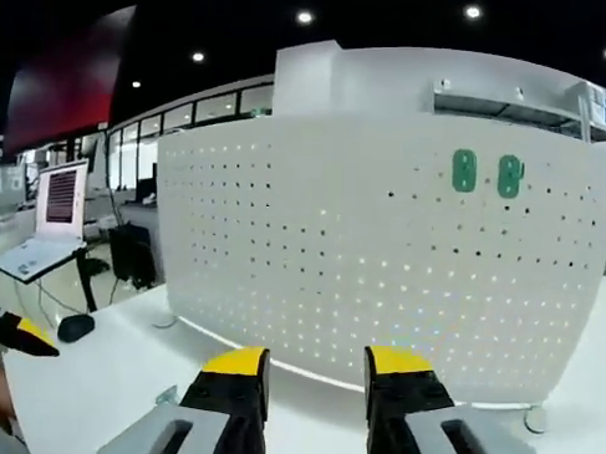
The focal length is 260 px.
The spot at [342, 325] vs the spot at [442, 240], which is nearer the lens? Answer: spot at [442, 240]
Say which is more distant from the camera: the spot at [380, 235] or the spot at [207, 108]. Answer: spot at [207, 108]
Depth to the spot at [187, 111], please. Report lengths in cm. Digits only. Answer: 431.6
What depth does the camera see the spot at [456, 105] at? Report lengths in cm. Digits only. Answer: 186.7
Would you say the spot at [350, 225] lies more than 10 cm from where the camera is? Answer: yes
